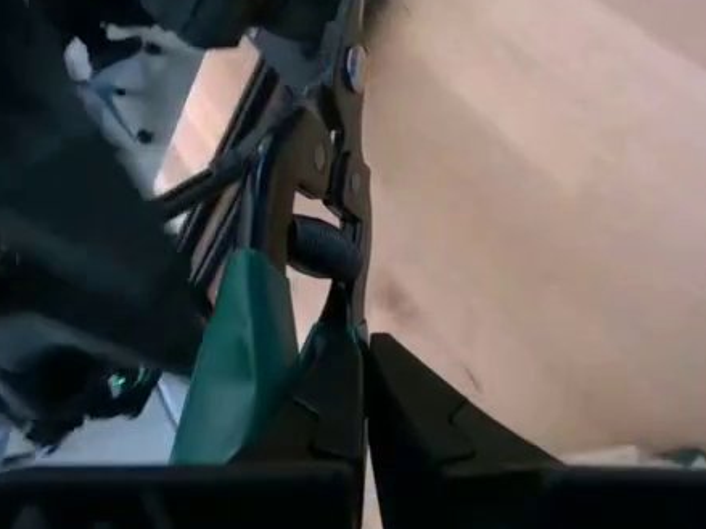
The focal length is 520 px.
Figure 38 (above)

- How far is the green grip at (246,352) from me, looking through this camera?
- 7.7 cm.
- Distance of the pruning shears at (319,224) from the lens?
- Its depth is about 9.9 cm.
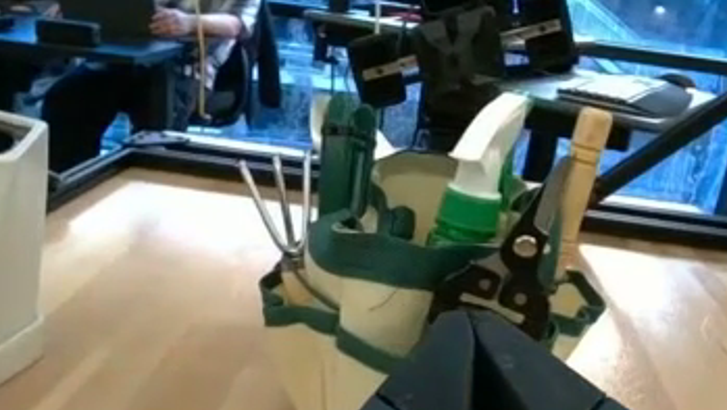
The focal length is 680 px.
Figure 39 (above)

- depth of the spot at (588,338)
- 51.2 cm from the camera.
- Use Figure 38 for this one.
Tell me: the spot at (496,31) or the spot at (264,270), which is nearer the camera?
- The spot at (264,270), it seems.
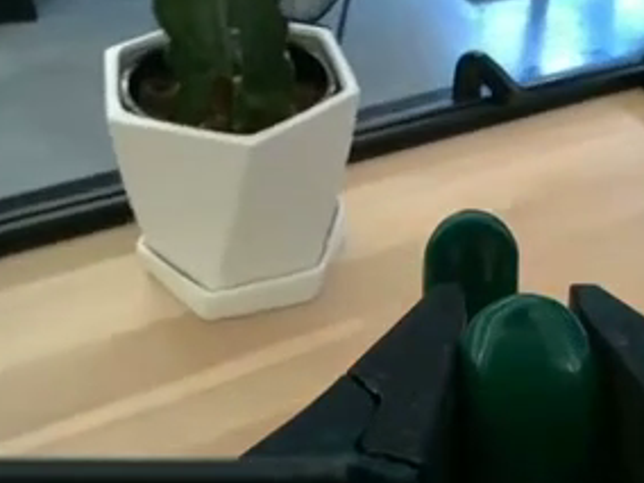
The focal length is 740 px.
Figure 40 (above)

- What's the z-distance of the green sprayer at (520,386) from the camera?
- That's 8.0 cm.
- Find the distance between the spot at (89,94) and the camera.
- About 232.4 cm.
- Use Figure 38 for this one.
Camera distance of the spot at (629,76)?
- The spot at (629,76) sits about 32.2 cm away.
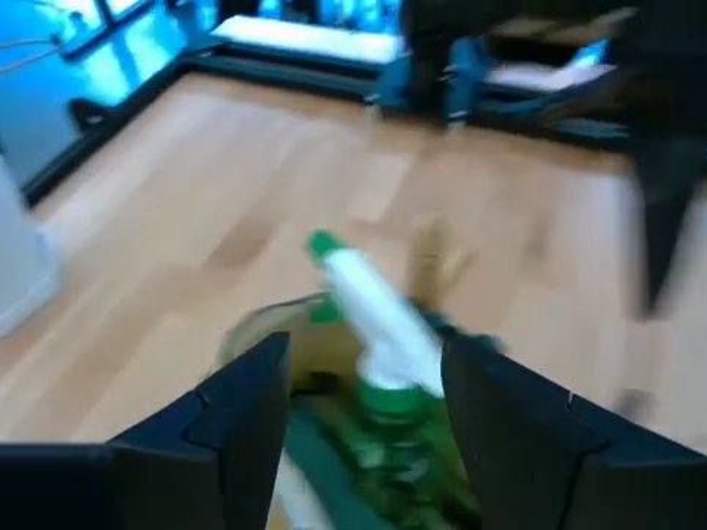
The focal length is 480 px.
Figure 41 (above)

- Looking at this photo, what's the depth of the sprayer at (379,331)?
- It's about 21.3 cm away.
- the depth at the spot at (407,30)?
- 53.2 cm or so.
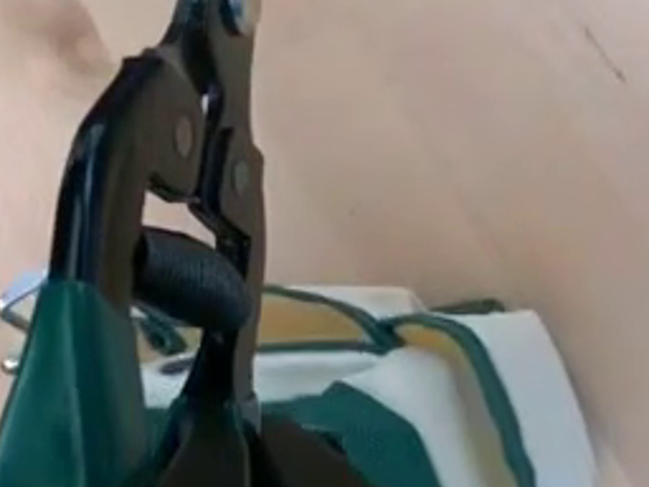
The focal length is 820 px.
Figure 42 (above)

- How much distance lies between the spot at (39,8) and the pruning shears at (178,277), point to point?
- ~33.5 cm
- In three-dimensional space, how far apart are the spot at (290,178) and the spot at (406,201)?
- Roughly 5.0 cm.
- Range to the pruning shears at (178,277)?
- Around 9.5 cm.
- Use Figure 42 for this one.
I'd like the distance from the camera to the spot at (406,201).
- 33.3 cm or so.
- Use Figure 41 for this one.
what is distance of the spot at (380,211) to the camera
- Close to 50.5 cm.
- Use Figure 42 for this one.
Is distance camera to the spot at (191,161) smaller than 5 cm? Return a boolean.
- false
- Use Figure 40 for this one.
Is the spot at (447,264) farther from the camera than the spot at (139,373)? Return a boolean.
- false
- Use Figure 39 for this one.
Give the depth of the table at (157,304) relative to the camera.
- I'd say 49.5 cm.
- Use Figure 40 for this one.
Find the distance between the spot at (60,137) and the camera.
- Somewhere near 215.5 cm.
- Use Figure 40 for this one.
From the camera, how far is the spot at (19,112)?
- Roughly 226.1 cm from the viewpoint.
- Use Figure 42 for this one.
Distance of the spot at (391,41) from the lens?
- I'd estimate 32.8 cm.
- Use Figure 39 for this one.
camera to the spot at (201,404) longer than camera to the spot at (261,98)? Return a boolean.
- false
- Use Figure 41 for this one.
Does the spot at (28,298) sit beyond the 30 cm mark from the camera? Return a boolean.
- true
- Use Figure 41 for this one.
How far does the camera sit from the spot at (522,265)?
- The spot at (522,265) sits about 45.3 cm away.
